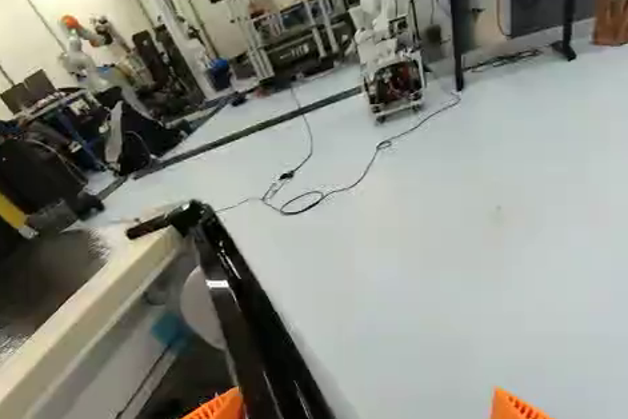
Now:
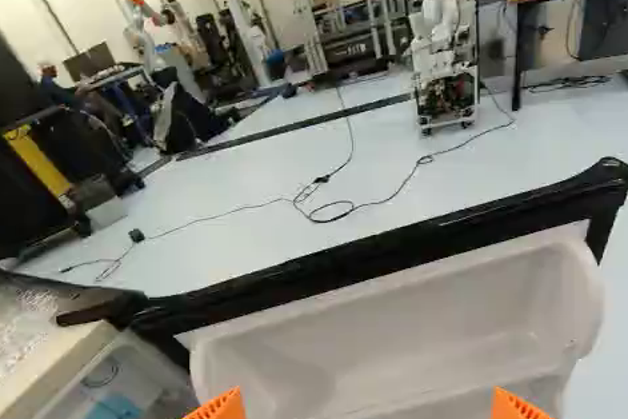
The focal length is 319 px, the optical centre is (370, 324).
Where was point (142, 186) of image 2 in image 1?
[102, 208]
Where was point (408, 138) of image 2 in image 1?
[364, 126]
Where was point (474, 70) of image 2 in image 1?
[417, 55]
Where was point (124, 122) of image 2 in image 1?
[72, 148]
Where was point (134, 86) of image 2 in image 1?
[77, 110]
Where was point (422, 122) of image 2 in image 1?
[375, 110]
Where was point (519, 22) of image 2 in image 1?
[452, 6]
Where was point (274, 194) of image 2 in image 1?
[242, 195]
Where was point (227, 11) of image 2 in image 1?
[162, 27]
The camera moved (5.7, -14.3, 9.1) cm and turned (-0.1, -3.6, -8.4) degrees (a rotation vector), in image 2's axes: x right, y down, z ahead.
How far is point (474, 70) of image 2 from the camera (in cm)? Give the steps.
In image 1: (417, 55)
Lens distortion: small
With the camera's turn undone = (417, 55) rotated by (0.1, 3.6, 8.4) degrees = (477, 61)
Parallax in y = 61 - 70 = -9 px, too small to triangulate
Estimated depth ≈ 262.0 cm
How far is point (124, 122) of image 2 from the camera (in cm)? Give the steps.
In image 1: (72, 148)
Lens distortion: too large to triangulate
Estimated depth ≈ 508.3 cm
